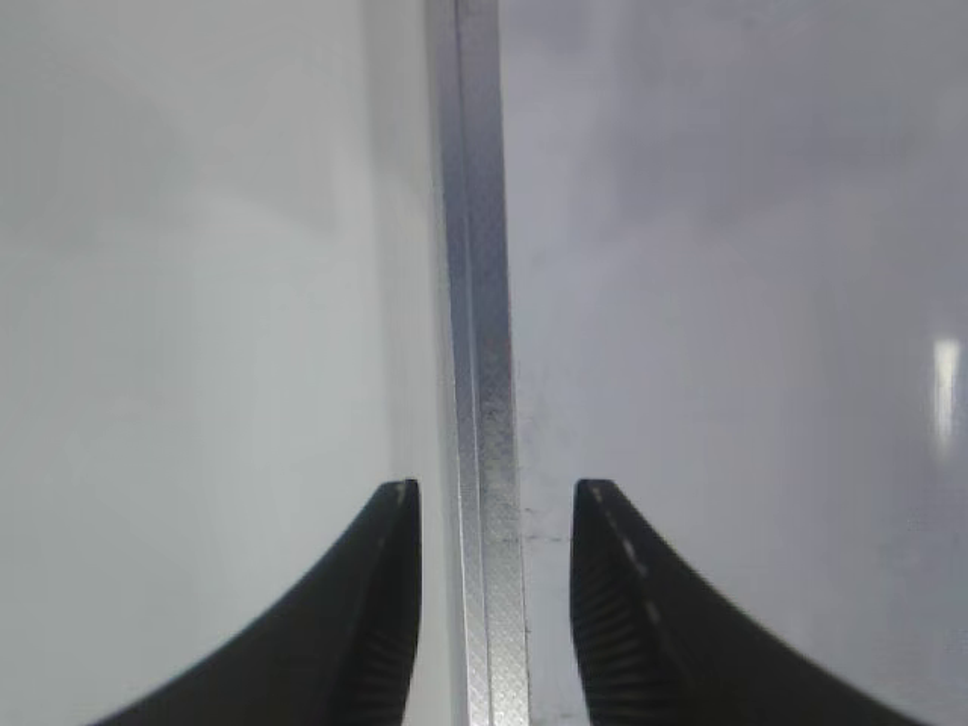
Centering the tool tip on the grey frame rail calls for a sideways translation of 0.4 cm left.
